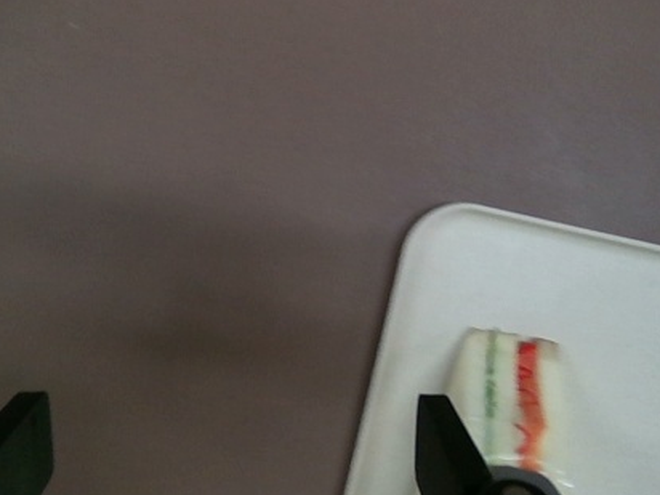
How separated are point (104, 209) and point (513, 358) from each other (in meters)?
0.25

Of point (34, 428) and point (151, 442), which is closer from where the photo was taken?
point (34, 428)

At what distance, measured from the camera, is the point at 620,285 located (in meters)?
0.35

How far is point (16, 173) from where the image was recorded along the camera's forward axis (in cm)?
37.0

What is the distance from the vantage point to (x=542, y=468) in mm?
310

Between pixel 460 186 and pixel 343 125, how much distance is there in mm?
75

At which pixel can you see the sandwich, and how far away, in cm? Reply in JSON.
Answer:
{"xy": [513, 396], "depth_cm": 33.1}

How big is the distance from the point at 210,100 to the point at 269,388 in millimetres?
174

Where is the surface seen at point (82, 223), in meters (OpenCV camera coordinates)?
(-0.152, -0.015, 0.370)

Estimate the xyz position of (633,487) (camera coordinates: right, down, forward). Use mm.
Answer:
(166, 131, 363)

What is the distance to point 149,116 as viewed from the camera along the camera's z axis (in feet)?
1.19

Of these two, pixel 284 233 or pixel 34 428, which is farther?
pixel 284 233

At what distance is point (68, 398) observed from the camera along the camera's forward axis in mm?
379

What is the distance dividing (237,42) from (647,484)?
13.34 inches

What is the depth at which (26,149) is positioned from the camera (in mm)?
369

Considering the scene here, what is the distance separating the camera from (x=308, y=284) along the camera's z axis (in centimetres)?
36.6

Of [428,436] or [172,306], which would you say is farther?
[172,306]

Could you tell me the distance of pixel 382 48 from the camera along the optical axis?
1.158 ft
